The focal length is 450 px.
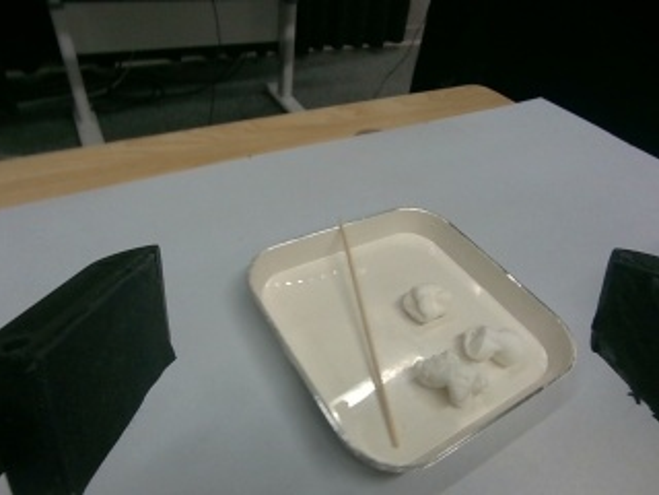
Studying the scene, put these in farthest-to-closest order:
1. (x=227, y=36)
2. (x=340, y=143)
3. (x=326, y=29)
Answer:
(x=326, y=29), (x=227, y=36), (x=340, y=143)

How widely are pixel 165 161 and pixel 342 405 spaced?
28.2 centimetres

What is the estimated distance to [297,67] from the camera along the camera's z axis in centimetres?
207.5

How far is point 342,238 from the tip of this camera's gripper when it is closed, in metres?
0.189

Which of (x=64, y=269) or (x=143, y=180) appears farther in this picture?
(x=143, y=180)

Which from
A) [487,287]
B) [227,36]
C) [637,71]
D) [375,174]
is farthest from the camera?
[227,36]

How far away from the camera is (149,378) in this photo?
0.084m

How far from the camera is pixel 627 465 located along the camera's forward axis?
21.5 cm

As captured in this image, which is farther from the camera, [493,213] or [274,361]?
[493,213]

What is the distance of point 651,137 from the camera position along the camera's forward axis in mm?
756

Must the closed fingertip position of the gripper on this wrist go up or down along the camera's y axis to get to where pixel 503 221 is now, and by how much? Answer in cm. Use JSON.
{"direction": "up", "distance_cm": 2.8}

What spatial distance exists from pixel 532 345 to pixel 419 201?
0.483 feet

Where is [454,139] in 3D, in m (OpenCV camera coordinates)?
(0.125, -0.109, 0.447)

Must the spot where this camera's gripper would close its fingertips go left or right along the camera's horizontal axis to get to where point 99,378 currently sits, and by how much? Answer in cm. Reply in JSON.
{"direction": "left", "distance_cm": 4.7}

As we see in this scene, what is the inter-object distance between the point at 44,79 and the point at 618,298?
2083 mm

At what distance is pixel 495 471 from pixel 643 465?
78 millimetres

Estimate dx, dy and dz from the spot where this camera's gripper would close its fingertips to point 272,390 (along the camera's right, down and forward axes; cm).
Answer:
(-4.0, 6.5, 11.2)

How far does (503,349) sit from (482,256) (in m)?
0.067

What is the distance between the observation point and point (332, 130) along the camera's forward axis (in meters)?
0.475

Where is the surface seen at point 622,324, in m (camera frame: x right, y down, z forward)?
(0.051, 0.013, 0.076)

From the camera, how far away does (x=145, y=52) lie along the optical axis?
183.8 centimetres

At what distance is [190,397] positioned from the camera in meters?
0.219

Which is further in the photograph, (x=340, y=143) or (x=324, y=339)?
(x=340, y=143)

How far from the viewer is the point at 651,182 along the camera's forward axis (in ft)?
1.399

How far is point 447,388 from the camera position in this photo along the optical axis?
23.0cm

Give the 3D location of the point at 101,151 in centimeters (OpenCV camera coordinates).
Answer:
(-20.4, -8.6, 40.3)

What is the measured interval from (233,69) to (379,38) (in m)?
0.790
